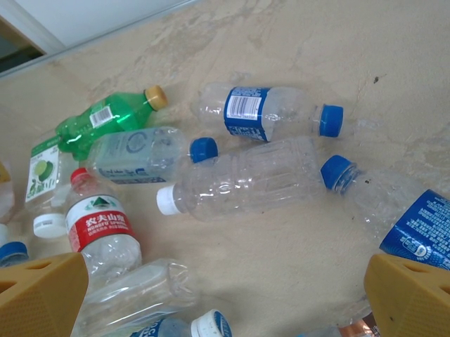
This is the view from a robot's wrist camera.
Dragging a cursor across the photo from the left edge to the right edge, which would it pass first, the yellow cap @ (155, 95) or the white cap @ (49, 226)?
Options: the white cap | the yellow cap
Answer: the white cap
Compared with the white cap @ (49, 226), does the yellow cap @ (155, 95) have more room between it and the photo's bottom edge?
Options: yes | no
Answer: yes
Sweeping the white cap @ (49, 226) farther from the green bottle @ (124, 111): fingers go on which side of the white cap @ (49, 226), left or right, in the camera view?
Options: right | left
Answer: right
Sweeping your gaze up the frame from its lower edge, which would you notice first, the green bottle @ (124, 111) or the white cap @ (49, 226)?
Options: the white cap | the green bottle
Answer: the white cap
